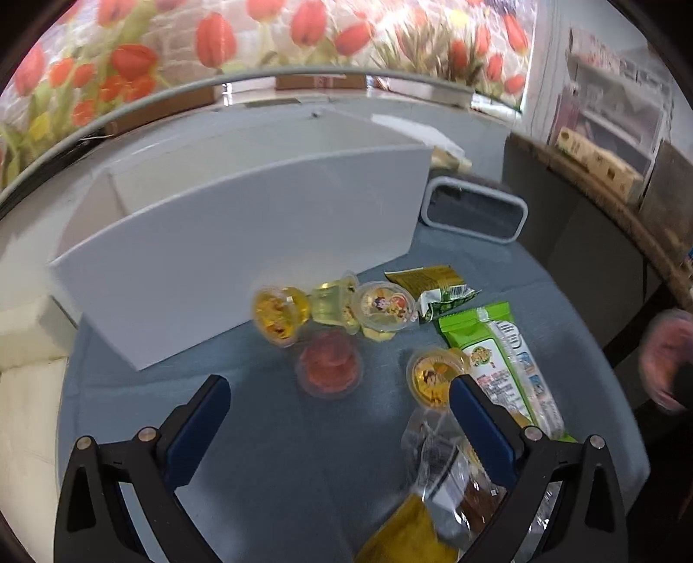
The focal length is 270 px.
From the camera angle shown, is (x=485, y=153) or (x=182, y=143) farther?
(x=485, y=153)

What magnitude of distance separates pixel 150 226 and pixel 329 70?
1.325 feet

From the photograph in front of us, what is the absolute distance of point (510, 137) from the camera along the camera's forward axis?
0.478 meters

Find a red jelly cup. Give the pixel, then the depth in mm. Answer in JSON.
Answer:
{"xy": [329, 364], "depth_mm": 172}

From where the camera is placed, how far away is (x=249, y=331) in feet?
0.658

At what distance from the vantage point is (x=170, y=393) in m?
0.158

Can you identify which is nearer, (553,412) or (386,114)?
(553,412)

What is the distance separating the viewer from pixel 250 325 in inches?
8.02

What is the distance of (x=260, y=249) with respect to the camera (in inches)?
6.49

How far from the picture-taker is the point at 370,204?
19.3 cm

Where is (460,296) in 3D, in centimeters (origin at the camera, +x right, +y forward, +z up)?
(10.3, 21.5, 0.3)

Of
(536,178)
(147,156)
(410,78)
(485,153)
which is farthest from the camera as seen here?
(536,178)

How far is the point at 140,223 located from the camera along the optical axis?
104 millimetres

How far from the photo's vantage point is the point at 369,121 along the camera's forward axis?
23.0 centimetres

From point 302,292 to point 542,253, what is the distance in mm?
1250

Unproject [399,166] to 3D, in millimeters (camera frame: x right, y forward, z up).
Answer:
(44, 180, 101)

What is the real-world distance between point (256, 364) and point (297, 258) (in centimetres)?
8.3

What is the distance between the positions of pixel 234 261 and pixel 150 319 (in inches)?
2.86

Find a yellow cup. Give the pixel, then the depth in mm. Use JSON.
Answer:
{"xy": [433, 377], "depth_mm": 168}

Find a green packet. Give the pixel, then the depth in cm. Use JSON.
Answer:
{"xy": [498, 355], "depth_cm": 17.6}
